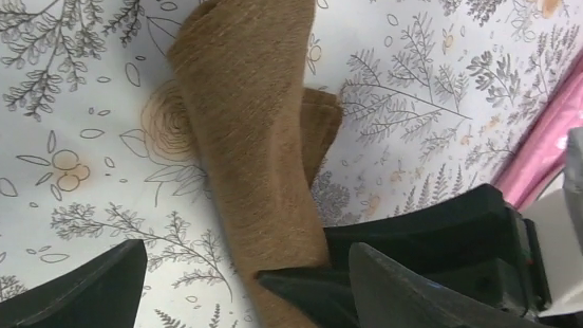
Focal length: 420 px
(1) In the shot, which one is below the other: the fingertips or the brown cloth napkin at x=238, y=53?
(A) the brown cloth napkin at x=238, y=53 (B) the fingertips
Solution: B
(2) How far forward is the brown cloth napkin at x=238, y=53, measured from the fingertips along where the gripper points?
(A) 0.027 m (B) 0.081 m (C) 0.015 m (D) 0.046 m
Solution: D
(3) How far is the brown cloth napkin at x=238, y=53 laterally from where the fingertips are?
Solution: left: 0.003 m
